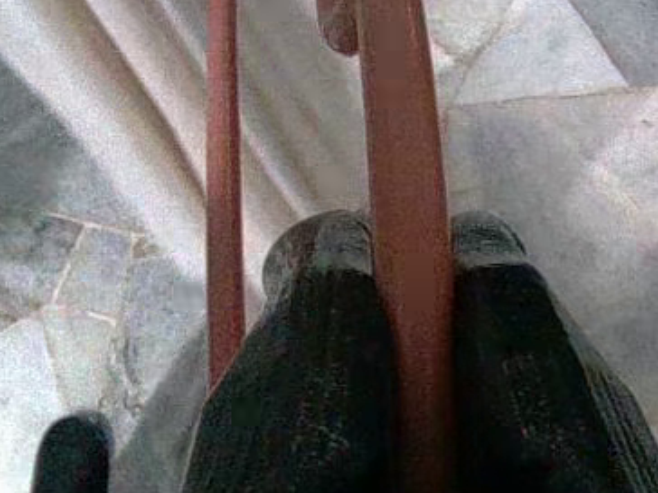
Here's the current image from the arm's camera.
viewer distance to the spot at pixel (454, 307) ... 73 millimeters
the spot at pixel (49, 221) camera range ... 777 millimeters
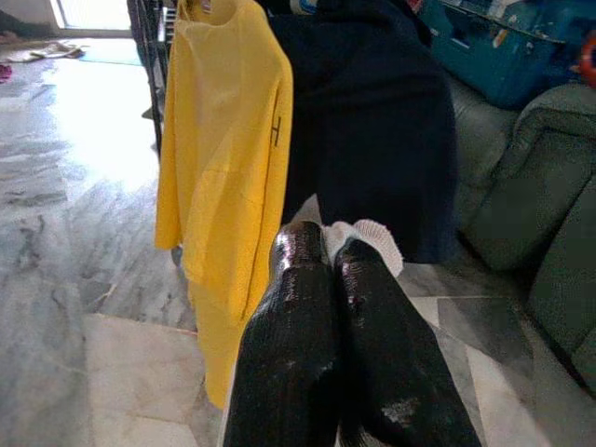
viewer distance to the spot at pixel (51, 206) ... 1163 millimeters
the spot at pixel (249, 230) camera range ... 348 millimeters
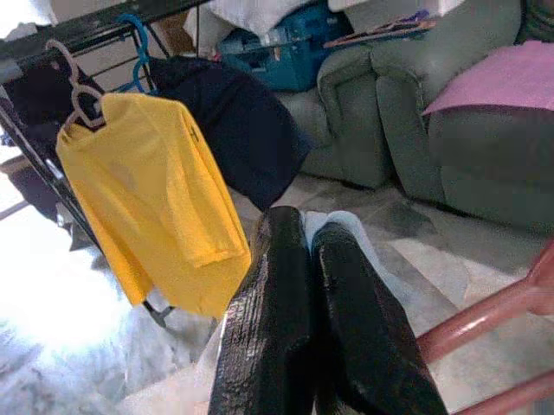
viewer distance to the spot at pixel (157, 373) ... 981 millimeters
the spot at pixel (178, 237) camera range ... 629 millimeters
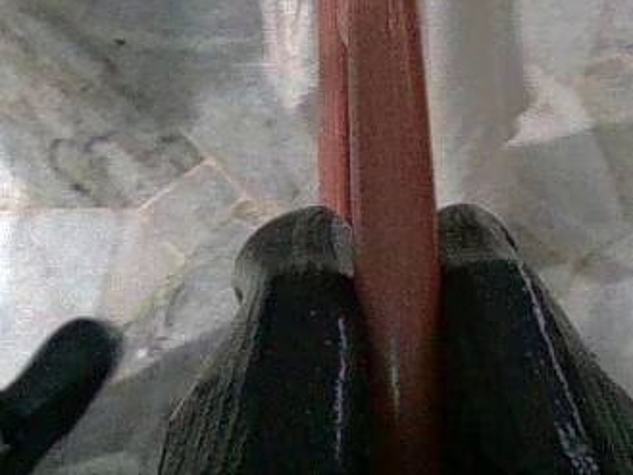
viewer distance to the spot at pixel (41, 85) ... 847 millimeters
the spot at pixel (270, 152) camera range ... 787 millimeters
